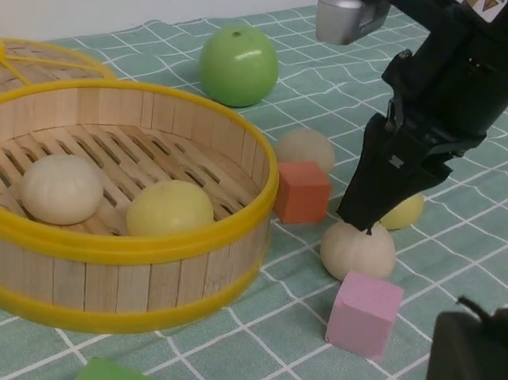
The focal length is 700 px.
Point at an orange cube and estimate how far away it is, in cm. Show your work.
Pixel: (306, 183)
Opposite edges: (303, 161), (303, 222)
Span in pixels = 222 - 161 = 61 px
Actual span ≈ 4.7 cm
Depth = focal length * actual span / span in pixels = 700 * 4.7 / 61 = 53.9 cm
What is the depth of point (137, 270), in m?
0.385
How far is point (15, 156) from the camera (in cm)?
50.8
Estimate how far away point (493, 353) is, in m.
0.099
